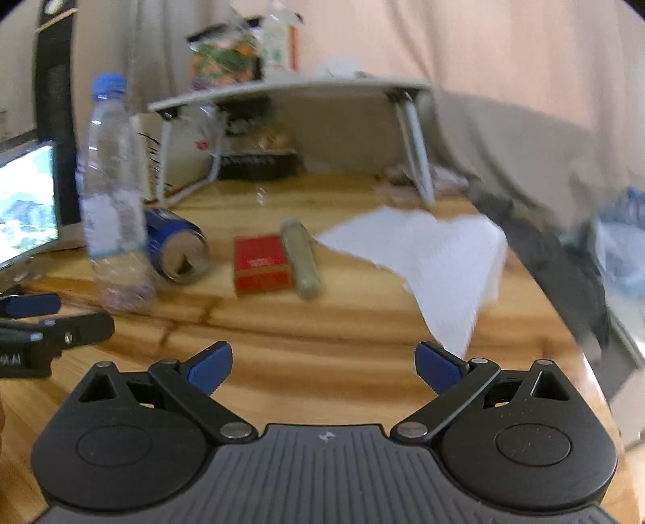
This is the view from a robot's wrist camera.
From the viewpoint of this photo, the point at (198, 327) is 0.227 metres away.
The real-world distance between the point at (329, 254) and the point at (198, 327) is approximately 0.163 metres.
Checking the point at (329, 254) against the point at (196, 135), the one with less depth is the point at (329, 254).
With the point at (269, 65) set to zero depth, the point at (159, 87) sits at 0.202 metres.
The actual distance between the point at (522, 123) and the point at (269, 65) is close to 0.545 metres.
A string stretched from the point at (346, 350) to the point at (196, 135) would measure 0.683 metres.
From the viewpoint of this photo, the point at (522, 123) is 0.502 metres away.
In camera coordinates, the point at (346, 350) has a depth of 0.208 metres.
